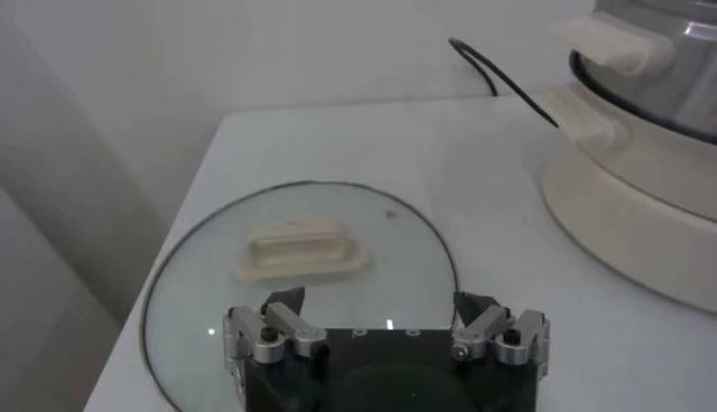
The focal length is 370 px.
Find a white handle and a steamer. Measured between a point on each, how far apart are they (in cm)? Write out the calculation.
White handle: at (300, 249), depth ≈ 30.8 cm
Steamer: at (650, 102), depth ≈ 26.5 cm
Difference in the image plane ≈ 28.3 cm
Depth difference = 30.8 - 26.5 = 4.3 cm
Total distance = sqrt(difference in the image plane^2 + depth difference^2) = sqrt(28.3^2 + 4.3^2) = 28.6 cm
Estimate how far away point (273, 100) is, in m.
0.591
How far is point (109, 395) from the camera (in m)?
0.268
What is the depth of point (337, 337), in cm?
15.6
